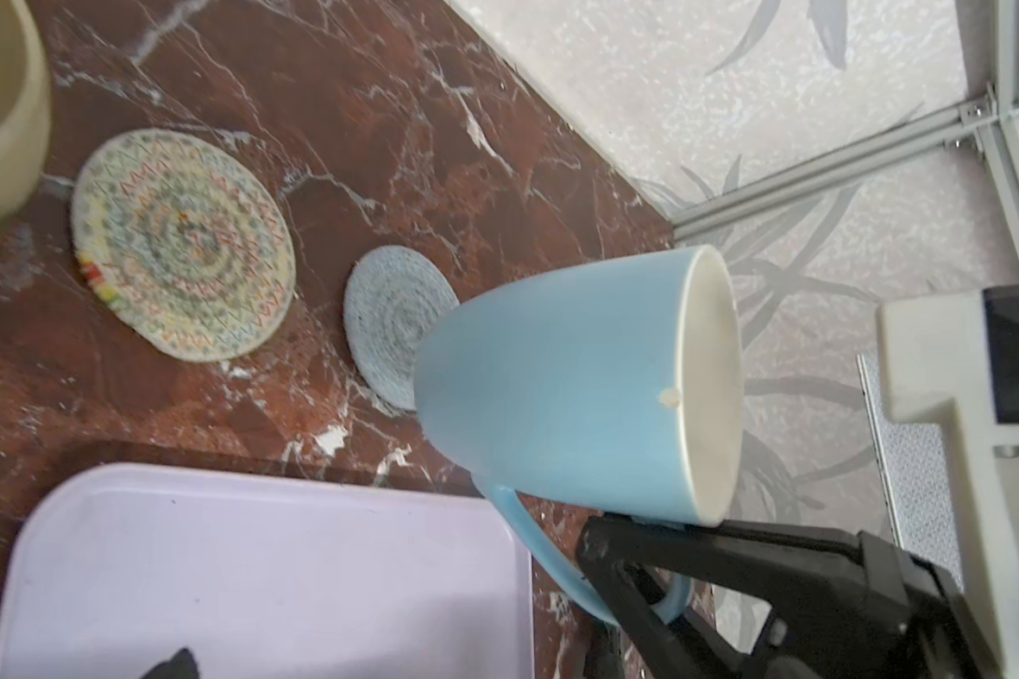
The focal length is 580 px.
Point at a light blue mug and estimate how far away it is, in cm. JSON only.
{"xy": [575, 384], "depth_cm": 17.1}
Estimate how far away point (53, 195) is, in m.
0.25
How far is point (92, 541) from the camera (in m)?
0.23
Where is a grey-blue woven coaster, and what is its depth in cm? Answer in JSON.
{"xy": [391, 300], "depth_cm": 37.8}
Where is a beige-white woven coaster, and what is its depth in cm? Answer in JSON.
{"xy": [182, 244], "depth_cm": 27.9}
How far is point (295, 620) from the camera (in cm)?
29.0
